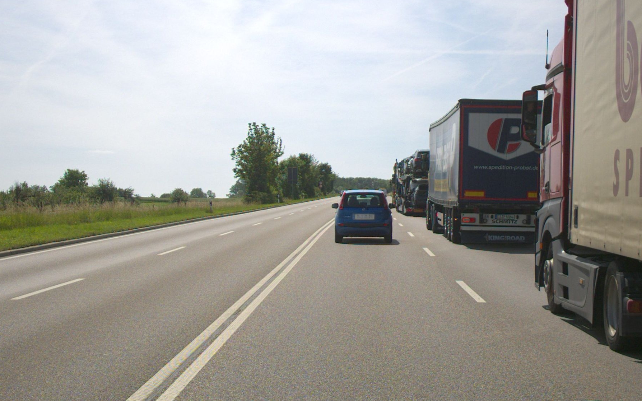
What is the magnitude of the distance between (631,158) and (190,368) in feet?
14.5

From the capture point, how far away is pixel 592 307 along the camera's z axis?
43.5 feet

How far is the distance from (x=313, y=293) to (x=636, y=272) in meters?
7.66

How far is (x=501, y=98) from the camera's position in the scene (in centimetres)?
3253

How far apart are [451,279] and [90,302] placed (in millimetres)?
7314

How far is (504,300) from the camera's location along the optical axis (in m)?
17.4

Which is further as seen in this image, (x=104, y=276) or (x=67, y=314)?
(x=104, y=276)

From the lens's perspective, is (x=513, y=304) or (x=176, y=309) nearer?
(x=176, y=309)

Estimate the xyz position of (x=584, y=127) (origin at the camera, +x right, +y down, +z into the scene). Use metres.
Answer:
(3.03, -0.83, 14.18)

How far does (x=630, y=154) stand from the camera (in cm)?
1134

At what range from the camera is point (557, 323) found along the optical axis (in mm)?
14360

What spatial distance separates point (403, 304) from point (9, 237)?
16.8 metres

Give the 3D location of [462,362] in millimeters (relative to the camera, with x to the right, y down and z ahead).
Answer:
(1275, 1454, 11109)

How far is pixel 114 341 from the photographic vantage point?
12439 millimetres

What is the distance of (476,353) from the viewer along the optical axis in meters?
11.7

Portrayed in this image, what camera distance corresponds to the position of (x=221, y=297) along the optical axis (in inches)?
694

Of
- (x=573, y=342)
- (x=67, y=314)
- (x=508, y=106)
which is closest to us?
(x=573, y=342)

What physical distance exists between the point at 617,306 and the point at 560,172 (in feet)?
11.8

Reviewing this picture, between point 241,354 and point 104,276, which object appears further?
point 104,276

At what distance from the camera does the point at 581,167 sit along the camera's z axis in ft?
46.1

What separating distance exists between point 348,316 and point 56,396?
241 inches

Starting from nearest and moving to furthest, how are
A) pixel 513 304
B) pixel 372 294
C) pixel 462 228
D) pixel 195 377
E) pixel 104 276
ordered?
pixel 195 377 → pixel 513 304 → pixel 372 294 → pixel 104 276 → pixel 462 228

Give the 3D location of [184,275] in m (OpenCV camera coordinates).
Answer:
(-2.43, 1.32, 21.83)
